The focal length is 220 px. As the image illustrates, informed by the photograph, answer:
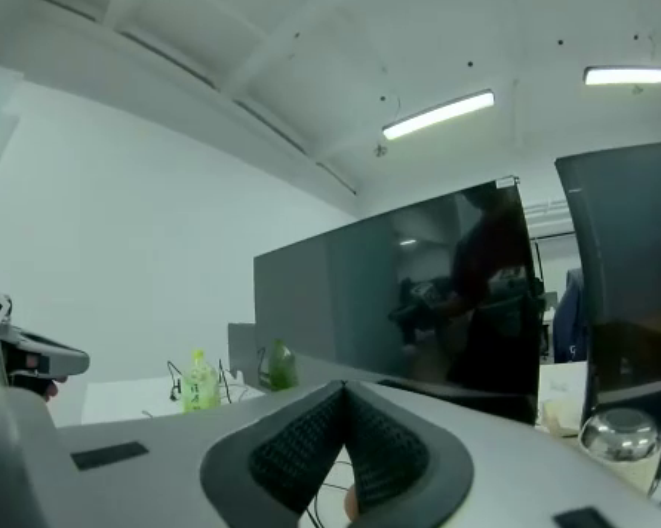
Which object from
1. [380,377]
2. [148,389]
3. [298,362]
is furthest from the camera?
[148,389]

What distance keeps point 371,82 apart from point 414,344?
9.548ft

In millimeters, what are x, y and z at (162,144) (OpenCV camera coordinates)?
(-1360, -962, 1465)

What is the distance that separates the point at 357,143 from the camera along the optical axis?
2880 millimetres

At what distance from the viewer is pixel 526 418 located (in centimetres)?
17.5

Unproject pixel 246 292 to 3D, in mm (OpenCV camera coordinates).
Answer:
(-738, 251, 1905)

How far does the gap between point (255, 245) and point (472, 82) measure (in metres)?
3.005

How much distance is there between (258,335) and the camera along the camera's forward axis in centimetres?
58.0

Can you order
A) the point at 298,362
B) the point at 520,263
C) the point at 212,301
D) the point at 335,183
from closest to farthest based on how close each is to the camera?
the point at 520,263, the point at 298,362, the point at 212,301, the point at 335,183

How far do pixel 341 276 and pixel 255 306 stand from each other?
32.3 centimetres

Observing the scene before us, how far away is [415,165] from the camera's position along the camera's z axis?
3.474 metres

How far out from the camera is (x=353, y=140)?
2.805 meters

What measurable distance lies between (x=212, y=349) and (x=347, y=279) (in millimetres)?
1622

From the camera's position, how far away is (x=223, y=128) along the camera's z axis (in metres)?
2.171

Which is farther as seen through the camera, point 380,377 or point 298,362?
point 298,362

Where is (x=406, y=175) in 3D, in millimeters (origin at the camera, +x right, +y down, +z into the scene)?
(1289, -1518, 3563)

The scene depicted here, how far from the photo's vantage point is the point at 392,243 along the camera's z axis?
32.4 centimetres

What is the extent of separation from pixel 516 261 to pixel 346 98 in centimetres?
299.9

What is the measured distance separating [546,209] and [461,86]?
1.805 meters

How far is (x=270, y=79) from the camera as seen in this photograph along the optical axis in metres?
2.142

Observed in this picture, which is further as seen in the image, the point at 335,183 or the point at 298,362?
the point at 335,183

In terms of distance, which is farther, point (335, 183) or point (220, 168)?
point (335, 183)

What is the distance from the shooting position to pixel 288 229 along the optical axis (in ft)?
8.100
